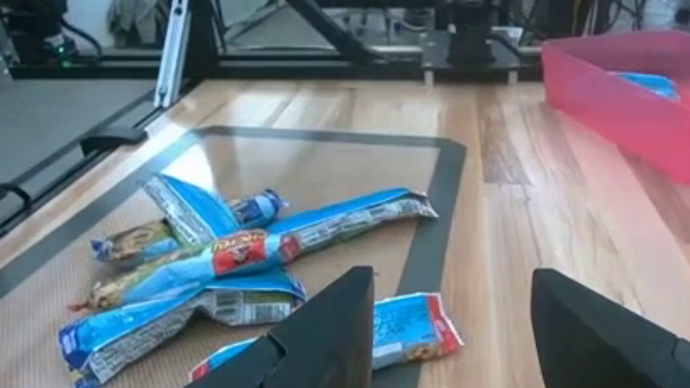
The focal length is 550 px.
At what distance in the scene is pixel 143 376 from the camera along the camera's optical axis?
302 mm

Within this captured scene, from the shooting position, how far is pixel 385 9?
4.074ft

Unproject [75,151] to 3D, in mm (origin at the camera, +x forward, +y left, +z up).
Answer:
(596, 276, 44)

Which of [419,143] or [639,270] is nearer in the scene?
[639,270]

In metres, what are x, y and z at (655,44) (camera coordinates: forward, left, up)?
(0.652, -0.390, 0.188)

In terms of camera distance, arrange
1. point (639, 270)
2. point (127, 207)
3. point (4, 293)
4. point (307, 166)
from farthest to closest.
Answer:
point (307, 166) > point (127, 207) > point (4, 293) > point (639, 270)

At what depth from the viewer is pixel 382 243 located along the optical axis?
1.306 feet

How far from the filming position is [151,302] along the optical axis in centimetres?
31.3

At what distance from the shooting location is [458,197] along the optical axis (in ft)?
1.488

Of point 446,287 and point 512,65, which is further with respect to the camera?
point 512,65

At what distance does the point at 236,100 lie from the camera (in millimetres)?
711

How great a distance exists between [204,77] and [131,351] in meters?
0.559

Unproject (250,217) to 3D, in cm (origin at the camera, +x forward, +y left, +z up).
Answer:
(40.6, 6.7, -1.7)

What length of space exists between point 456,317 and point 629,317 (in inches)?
9.82

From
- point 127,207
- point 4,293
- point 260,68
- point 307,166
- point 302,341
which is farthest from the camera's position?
point 260,68

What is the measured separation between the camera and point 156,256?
372 millimetres

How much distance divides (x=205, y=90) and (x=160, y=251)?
424 mm

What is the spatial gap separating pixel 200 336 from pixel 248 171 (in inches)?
8.84

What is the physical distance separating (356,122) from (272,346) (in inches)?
21.96

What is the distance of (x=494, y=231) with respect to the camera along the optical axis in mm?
401

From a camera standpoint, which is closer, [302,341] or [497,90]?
[302,341]

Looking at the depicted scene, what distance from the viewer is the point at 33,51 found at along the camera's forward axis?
33.05 inches

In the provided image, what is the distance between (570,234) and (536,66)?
389mm
